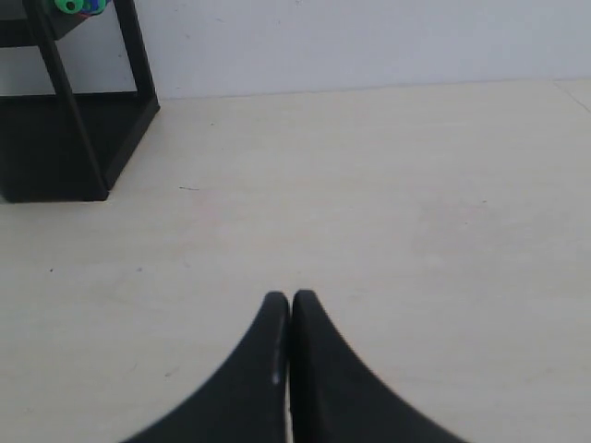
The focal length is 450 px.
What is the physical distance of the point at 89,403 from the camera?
0.288m

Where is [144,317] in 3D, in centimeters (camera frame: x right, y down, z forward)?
(-11.2, 8.5, 34.2)

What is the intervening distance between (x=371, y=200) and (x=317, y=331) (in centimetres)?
35.9

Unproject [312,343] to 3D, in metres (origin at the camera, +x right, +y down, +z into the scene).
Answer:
(0.004, 0.027, 0.089)

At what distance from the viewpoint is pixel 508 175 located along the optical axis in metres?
0.464

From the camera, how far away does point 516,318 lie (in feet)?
1.055

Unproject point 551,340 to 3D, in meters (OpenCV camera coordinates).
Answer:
(0.171, 0.091, 0.306)

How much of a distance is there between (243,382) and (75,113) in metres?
0.411

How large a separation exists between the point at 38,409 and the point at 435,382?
0.815ft

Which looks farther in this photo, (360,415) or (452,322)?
(452,322)

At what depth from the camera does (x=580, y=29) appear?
0.612 meters

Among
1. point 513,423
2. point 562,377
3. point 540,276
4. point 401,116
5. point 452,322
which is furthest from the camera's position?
point 401,116

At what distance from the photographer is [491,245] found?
383mm

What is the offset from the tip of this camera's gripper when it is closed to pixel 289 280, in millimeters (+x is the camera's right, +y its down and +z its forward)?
(-3, 30, 244)

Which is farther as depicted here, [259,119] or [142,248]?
[259,119]

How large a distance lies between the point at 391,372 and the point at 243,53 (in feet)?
1.576

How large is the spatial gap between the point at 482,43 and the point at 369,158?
267mm

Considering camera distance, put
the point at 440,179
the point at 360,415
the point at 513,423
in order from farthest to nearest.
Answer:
the point at 440,179, the point at 513,423, the point at 360,415

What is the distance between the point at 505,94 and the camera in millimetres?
619

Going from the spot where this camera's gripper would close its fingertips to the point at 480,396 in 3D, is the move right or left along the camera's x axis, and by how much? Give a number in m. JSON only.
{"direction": "right", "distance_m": 0.113}

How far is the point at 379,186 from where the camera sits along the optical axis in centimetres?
46.2

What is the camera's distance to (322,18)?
0.602m

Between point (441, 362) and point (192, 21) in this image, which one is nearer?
point (441, 362)

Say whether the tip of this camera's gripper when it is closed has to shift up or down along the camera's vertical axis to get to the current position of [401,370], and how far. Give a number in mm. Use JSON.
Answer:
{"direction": "down", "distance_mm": 76}

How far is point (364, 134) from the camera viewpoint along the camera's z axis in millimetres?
553

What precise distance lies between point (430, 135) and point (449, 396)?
33.7cm

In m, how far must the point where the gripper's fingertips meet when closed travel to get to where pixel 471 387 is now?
0.212
